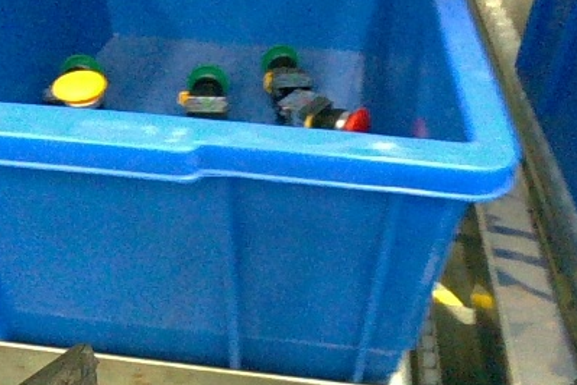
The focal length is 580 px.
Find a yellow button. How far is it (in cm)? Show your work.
Position in the image: (78, 89)
Edges: (52, 87), (106, 87)
Span in pixels = 106 - 52 = 54 px
Real span: about 4.6 cm
Distance = focal length * real span / span in pixels = 580 * 4.6 / 54 = 49.4 cm
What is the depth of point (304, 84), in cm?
54.1
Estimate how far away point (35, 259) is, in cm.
27.8
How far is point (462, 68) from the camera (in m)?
0.267
